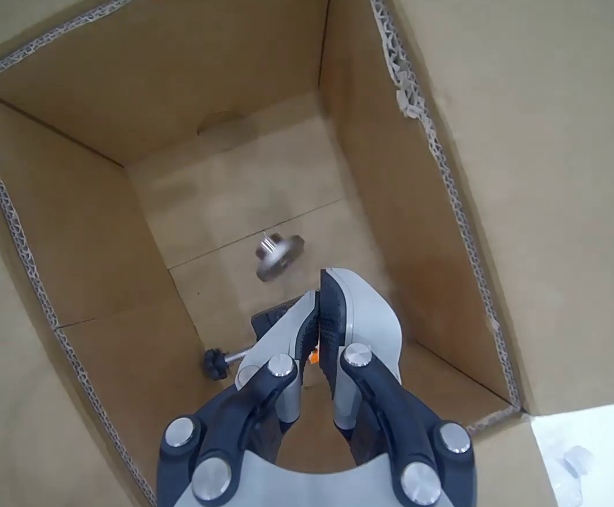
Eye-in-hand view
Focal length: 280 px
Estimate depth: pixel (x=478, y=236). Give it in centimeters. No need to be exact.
About 14 centimeters.
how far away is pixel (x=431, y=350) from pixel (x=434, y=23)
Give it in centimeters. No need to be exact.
About 25 centimeters.
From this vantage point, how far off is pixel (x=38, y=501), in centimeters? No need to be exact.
About 13 centimeters.
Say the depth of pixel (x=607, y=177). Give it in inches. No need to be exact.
About 5 inches.
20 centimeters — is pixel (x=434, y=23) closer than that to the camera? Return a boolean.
True
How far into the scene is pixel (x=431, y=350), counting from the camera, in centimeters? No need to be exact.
About 26 centimeters.
